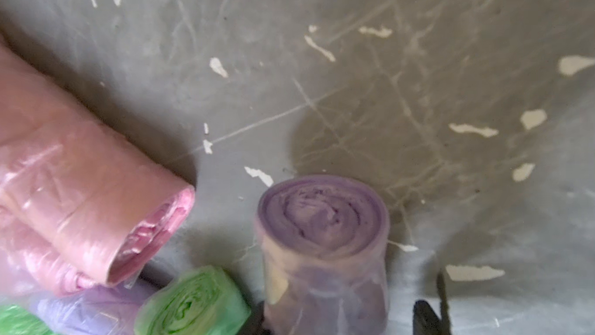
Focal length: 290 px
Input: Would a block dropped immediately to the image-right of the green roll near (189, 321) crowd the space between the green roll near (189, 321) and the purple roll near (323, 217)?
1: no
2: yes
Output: 2
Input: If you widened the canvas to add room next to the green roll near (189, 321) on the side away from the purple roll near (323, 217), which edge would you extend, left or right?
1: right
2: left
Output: 2
